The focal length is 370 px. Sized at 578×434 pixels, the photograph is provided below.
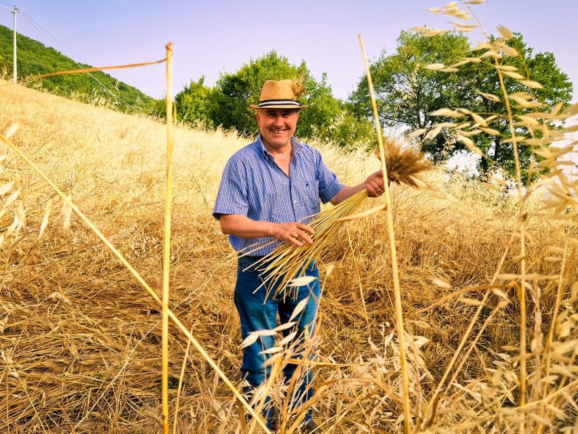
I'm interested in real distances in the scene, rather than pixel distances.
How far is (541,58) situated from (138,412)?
2357cm

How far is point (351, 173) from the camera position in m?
5.37

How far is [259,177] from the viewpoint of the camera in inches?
78.6

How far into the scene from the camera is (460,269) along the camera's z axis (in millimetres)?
3334

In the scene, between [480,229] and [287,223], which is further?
[480,229]

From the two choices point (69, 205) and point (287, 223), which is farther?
point (287, 223)

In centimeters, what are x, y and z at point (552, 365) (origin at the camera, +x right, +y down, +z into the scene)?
(56, 32, 79)

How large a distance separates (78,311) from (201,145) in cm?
576

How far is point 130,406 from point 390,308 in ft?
6.25

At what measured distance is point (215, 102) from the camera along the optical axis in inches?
1006

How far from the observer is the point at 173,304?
2.74 metres

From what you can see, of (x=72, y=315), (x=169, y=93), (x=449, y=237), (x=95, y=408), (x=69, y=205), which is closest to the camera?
(x=169, y=93)

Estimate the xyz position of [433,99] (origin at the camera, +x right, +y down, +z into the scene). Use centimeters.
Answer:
(851, -691, 2177)

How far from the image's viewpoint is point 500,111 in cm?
2011

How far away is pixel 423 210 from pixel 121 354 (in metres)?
3.29

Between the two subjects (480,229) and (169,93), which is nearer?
(169,93)

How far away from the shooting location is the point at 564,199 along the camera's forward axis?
0.80 m

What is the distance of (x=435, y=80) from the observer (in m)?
21.9

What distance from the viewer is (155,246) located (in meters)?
3.34

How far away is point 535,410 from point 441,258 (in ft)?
9.00

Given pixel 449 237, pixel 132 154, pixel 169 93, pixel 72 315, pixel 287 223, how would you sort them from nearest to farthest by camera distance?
pixel 169 93, pixel 287 223, pixel 72 315, pixel 449 237, pixel 132 154

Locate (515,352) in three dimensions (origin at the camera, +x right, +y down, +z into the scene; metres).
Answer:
(1.61, 0.96, 2.63)

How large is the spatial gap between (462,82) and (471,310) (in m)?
20.6
